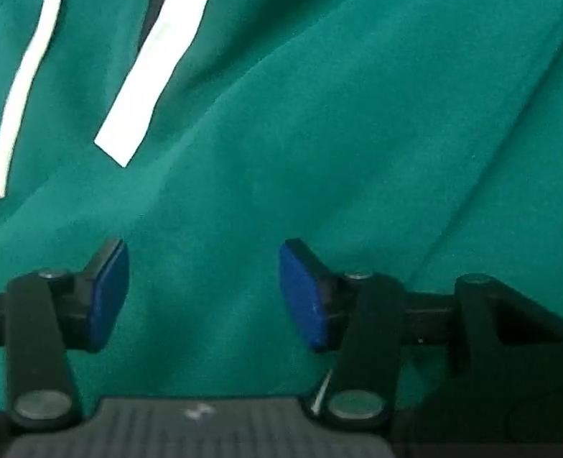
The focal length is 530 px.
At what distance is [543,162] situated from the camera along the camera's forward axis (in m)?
0.15

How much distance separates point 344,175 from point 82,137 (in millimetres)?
157

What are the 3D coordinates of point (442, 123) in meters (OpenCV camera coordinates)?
(0.052, -0.032, 0.163)

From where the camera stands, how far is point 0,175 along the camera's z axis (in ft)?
0.85

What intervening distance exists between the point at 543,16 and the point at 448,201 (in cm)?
7.2

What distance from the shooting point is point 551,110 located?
153 mm

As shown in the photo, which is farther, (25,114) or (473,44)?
(25,114)

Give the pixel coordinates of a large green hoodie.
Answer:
[373, 24]

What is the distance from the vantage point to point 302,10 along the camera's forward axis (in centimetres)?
22.2

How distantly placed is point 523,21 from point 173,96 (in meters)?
0.16

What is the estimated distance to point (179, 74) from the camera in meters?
0.24

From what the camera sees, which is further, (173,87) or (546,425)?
(173,87)

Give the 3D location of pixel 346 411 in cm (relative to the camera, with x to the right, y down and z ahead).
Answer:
(0.8, 2.3, 6.3)

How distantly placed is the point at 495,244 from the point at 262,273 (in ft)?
0.25

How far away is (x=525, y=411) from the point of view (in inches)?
2.34

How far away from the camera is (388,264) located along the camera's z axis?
0.527 ft

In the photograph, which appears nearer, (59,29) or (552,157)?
(552,157)

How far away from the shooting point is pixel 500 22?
6.32 inches
